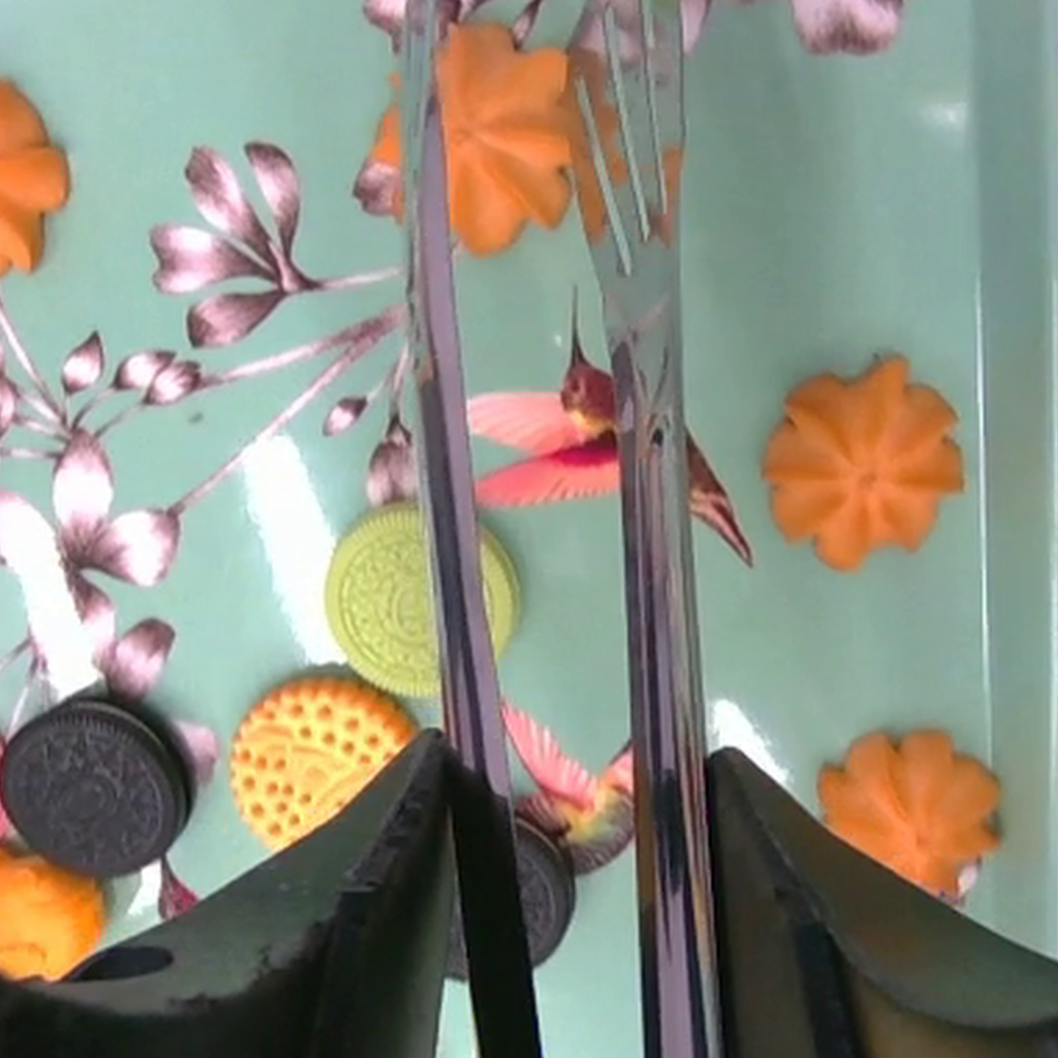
If a text caption were centered exactly between the orange flower-shaped cookie seen at 865,459 and the black cookie seen at 93,787, on which side of the caption would the black cookie seen at 93,787 be: right or left?
left
Which edge of the image, right or left, should be trimmed inward to remove the orange flower-shaped cookie seen at 865,459 while keeping the black cookie seen at 93,787?
right
